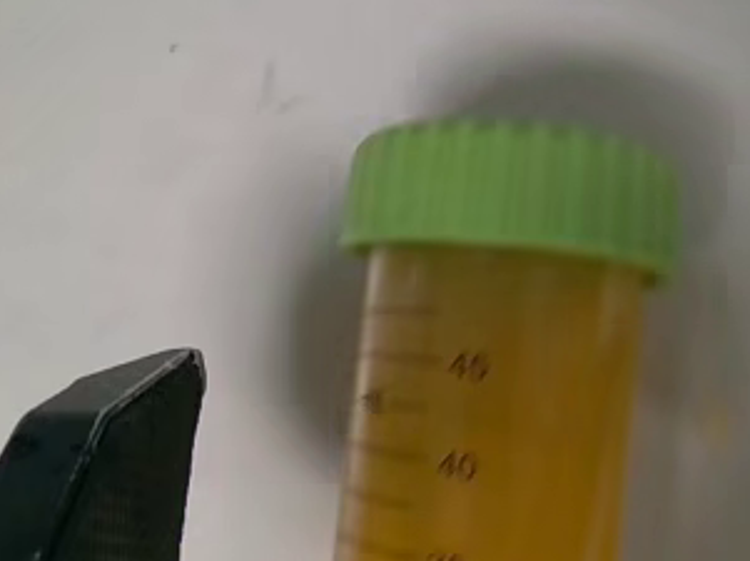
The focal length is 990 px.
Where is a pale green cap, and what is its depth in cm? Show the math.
Pixel: (467, 183)
Edge pixels: (353, 176), (675, 208)
Apparent size = √((675 - 353)² + (208 - 176)²) = 324 px
Physical size ≈ 3.5 cm
Depth = focal length · physical size / apparent size = 990 · 3.5 / 324 = 10.7 cm
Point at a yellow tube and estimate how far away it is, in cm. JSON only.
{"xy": [477, 532], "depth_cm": 9.8}
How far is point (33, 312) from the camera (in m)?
0.139
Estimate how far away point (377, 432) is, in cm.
10.4
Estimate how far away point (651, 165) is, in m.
0.104
